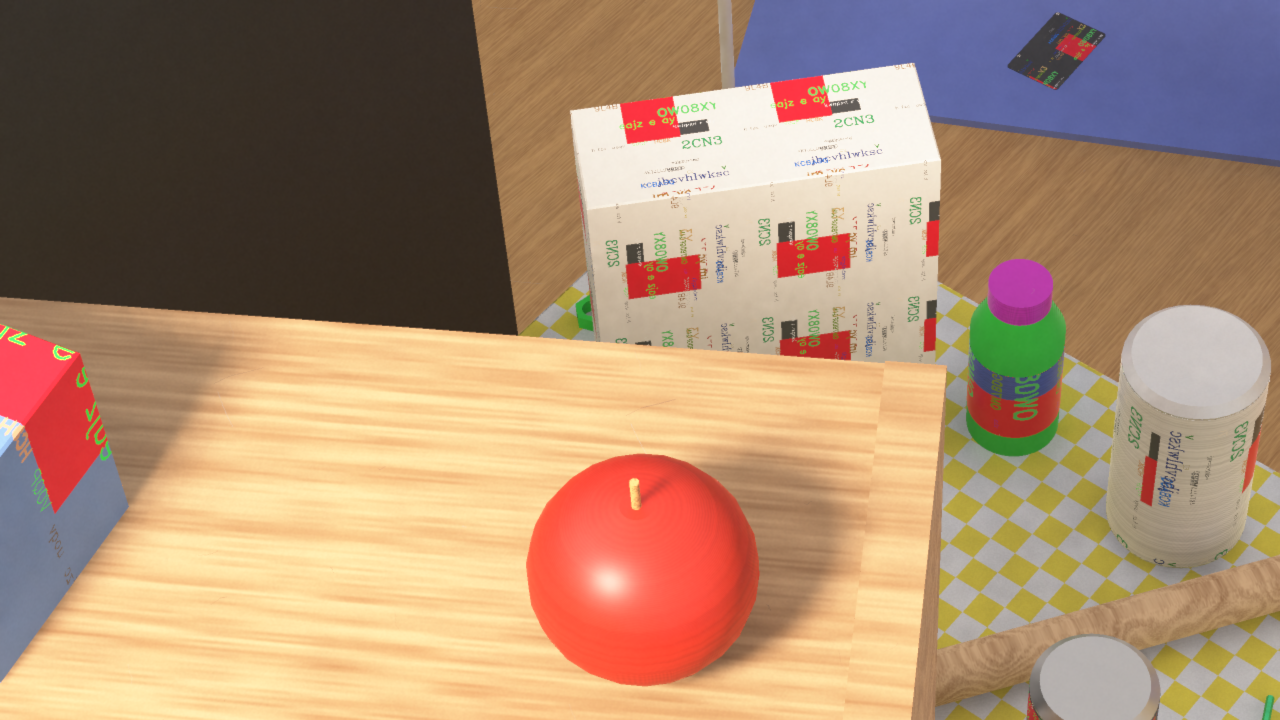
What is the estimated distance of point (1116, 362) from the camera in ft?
8.317

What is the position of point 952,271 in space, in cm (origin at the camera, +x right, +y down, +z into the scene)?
(27.1, -7.7, 260.9)

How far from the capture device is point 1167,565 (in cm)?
141.6

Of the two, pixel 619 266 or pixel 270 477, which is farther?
pixel 619 266

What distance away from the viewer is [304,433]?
858 millimetres

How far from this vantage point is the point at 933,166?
4.301 ft

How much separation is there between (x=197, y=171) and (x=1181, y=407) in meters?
0.538

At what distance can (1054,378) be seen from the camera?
1433 millimetres

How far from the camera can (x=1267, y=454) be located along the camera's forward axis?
2465mm

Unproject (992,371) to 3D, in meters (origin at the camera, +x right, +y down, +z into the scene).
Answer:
(0.167, 0.005, 1.423)

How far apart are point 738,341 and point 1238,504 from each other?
24.4 centimetres

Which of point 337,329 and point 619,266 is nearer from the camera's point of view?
point 337,329

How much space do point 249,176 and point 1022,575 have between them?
47.2cm

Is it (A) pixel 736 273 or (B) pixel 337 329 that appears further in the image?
(A) pixel 736 273

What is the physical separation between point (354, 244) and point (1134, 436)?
1.754ft

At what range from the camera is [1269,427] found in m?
2.483

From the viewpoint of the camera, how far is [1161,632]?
1.378 metres
